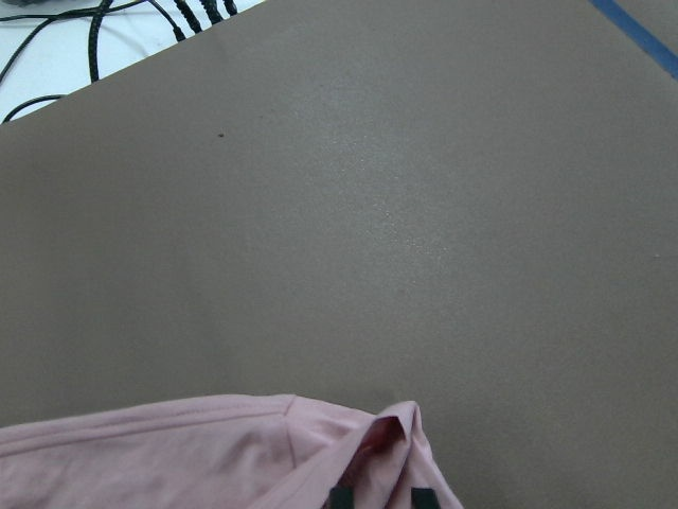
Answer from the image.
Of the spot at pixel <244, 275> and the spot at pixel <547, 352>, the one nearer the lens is the spot at pixel <547, 352>.
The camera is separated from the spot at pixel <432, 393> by 192 mm.
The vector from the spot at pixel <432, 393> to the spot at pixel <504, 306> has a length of 47 mm.
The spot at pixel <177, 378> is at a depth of 208 mm.
